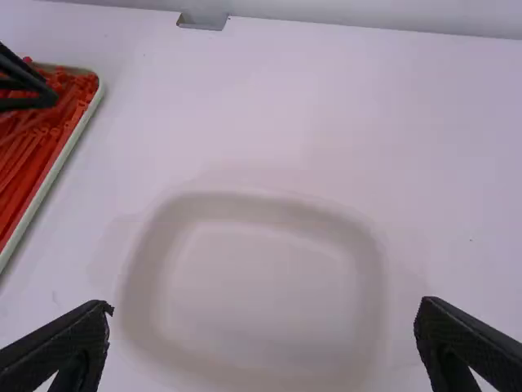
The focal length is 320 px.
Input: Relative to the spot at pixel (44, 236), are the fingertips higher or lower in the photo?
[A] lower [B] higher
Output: [A]
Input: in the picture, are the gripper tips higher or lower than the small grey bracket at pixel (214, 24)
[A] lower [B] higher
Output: [A]
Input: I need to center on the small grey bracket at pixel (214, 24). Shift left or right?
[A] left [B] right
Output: [A]
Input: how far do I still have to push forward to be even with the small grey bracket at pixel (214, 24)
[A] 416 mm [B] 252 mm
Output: [A]
